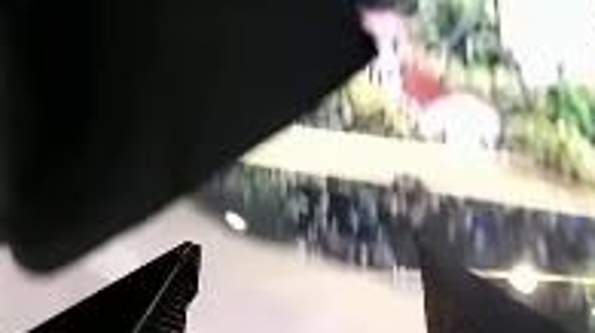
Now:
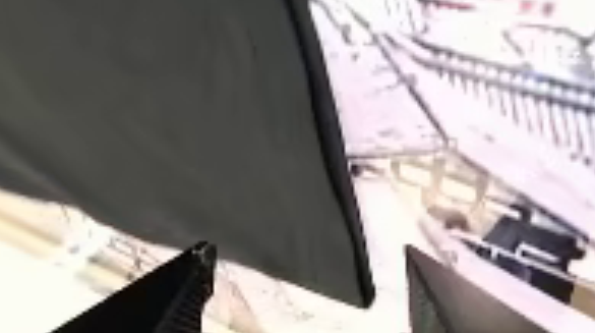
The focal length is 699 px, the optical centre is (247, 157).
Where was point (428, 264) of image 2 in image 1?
on the gripper
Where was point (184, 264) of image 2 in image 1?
on the gripper
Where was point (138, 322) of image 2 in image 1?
on the gripper
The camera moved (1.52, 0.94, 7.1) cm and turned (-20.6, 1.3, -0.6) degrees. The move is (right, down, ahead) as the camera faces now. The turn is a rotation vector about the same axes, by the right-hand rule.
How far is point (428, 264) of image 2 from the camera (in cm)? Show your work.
Match in image 1: it moves with the camera, so can't triangulate
Estimated depth ~ 15.0 cm
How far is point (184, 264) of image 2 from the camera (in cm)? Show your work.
Match in image 1: it moves with the camera, so can't triangulate
Estimated depth ~ 14.9 cm
